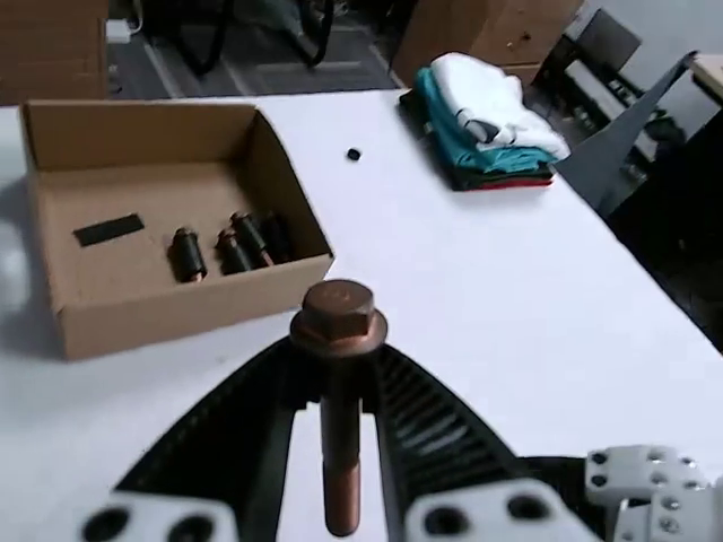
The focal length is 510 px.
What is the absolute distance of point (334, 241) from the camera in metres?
0.499

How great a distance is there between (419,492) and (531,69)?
2674mm

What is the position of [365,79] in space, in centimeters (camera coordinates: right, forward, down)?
(1.6, 215.7, -80.4)

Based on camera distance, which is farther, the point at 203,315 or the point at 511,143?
the point at 511,143

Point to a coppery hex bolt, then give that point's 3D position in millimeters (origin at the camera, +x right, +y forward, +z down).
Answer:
(339,326), at (-5, 118, 13)

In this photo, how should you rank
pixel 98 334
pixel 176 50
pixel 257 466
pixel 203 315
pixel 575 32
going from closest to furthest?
pixel 257 466 < pixel 98 334 < pixel 203 315 < pixel 176 50 < pixel 575 32

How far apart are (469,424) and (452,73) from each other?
0.623 m

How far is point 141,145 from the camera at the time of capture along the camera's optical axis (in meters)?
0.440

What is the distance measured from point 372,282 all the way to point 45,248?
0.263 metres

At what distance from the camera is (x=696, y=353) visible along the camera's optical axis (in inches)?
23.06

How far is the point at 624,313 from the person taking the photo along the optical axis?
58.5 centimetres

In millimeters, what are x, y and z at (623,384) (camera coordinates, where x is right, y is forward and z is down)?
(261, 513, 114)

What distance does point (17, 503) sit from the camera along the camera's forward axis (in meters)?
0.287

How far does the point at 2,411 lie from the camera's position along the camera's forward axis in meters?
0.313

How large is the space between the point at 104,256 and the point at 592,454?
361 mm

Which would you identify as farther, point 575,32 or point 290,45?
point 575,32

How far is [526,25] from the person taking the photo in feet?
6.979

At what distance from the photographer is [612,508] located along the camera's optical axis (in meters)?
0.178
